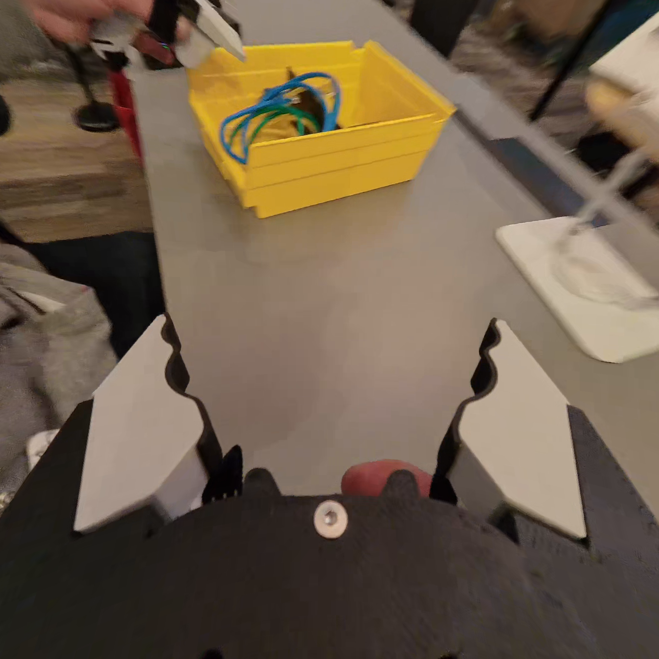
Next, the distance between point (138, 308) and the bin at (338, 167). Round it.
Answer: 29cm
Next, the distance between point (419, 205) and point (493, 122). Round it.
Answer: 36cm
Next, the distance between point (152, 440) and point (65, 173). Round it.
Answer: 188cm
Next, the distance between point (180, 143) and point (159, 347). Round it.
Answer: 46cm
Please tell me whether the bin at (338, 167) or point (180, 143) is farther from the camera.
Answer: Point (180, 143)
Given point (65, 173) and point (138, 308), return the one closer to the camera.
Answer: Point (138, 308)
